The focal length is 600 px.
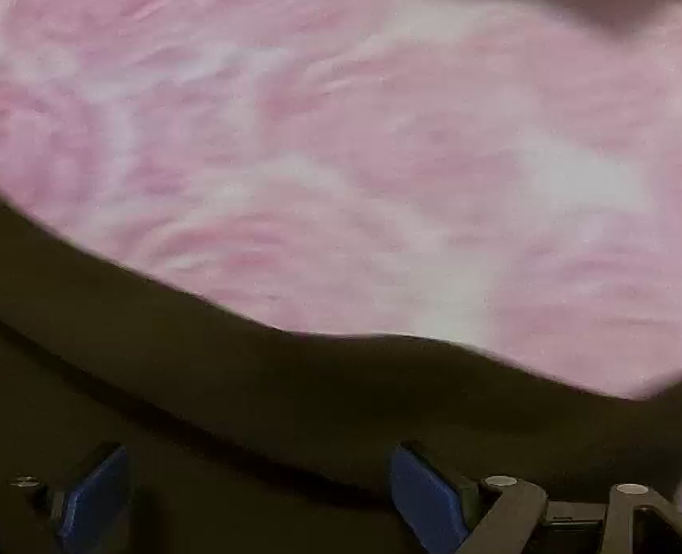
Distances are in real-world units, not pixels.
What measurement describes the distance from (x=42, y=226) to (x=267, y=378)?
4.71 inches

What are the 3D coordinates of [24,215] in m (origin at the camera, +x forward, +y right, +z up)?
(0.225, -0.130, 0.027)

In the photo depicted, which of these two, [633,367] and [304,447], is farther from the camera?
[633,367]

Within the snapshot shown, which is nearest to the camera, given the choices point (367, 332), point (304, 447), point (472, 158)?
point (304, 447)

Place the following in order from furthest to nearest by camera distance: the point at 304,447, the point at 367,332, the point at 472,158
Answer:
1. the point at 472,158
2. the point at 367,332
3. the point at 304,447

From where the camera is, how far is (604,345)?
0.764 ft

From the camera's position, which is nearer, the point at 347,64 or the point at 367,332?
the point at 367,332

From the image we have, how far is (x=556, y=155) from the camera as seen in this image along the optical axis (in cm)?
29.0

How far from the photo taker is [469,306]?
233mm

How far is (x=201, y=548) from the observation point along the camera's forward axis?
15.1 cm

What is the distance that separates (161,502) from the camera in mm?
157

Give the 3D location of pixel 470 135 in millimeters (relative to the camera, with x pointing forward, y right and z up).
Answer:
(287, 65, 69)

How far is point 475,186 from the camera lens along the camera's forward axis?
0.881ft

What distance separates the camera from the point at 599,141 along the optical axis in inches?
11.93

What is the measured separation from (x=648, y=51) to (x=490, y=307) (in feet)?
0.915

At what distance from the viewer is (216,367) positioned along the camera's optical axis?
0.179 meters

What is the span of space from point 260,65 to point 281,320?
0.147 meters

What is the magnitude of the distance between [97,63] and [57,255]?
124mm

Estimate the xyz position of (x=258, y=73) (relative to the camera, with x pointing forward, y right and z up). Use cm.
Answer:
(29.0, -3.9, 10.3)

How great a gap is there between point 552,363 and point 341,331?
0.277ft

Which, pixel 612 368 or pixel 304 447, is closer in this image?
pixel 304 447

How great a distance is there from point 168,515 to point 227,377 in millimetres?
45

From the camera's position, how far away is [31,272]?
0.687ft
